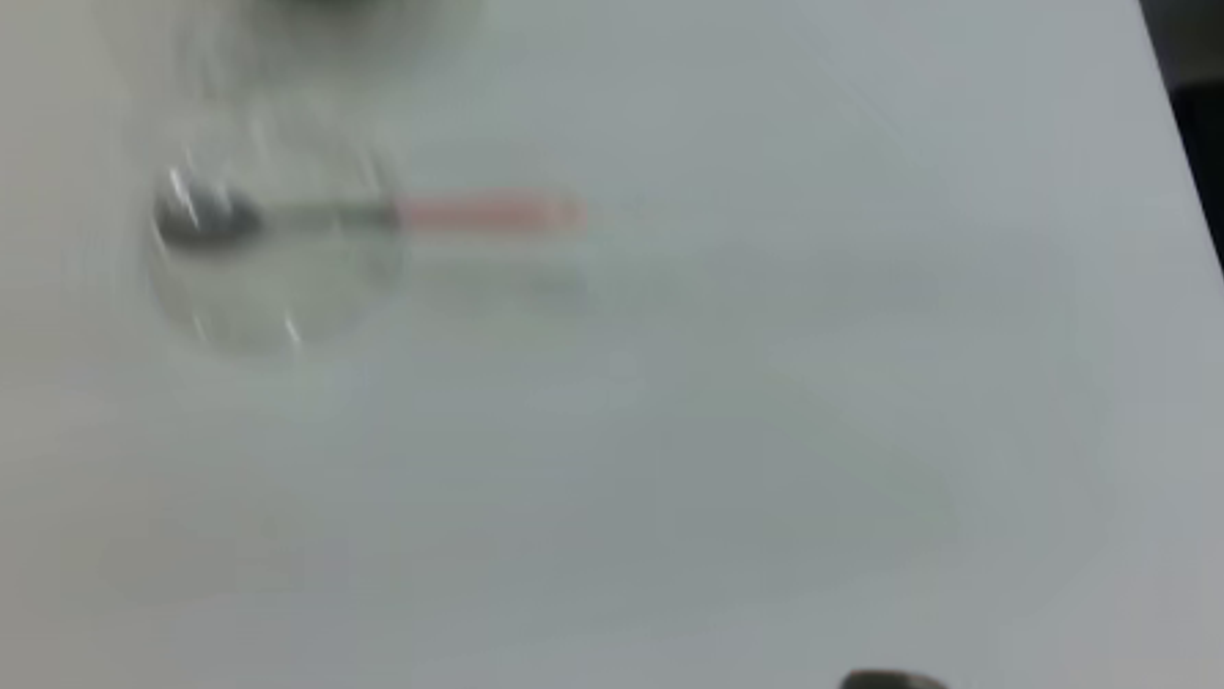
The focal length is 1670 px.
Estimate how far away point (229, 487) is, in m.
0.509
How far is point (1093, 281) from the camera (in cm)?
54.7
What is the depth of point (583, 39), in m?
0.593
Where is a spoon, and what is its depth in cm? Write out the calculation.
Pixel: (198, 215)
Edges: (155, 215), (577, 215)
Span in pixels = 577 - 155 = 422 px
True span ≈ 13.9 cm
Depth = focal length * true span / span in pixels = 1670 * 13.9 / 422 = 55.0 cm
